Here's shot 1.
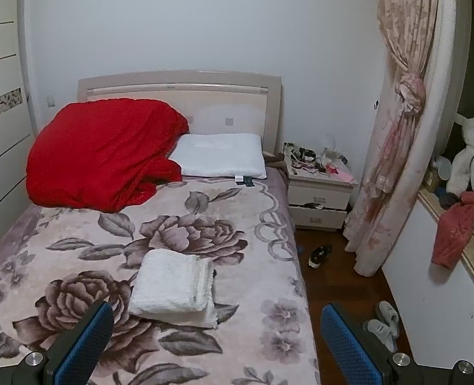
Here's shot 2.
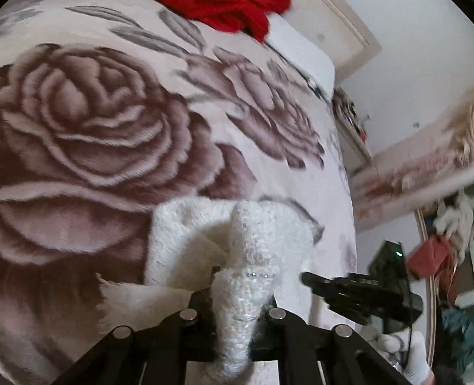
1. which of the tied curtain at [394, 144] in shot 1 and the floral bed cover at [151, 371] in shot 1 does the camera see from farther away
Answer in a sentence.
It's the tied curtain.
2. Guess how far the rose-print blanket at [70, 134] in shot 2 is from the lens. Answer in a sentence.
The rose-print blanket at [70, 134] in shot 2 sits about 0.21 m away.
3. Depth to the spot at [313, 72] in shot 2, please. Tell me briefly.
Roughly 1.03 m from the viewpoint.
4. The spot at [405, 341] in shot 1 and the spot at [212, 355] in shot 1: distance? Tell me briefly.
1.23 m or so.
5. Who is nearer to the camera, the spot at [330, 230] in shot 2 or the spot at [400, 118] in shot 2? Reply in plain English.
The spot at [330, 230] in shot 2, by the look of it.
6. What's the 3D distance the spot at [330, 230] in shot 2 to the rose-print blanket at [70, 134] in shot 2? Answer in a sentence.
My estimate is 0.60 m.
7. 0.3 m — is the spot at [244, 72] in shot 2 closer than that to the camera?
No.
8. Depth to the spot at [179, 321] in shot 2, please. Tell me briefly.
Depth: 0.07 m.
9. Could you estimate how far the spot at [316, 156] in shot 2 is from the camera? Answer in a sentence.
Its depth is about 0.66 m.
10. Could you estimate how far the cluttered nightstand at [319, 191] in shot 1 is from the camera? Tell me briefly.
Depth: 1.82 m.
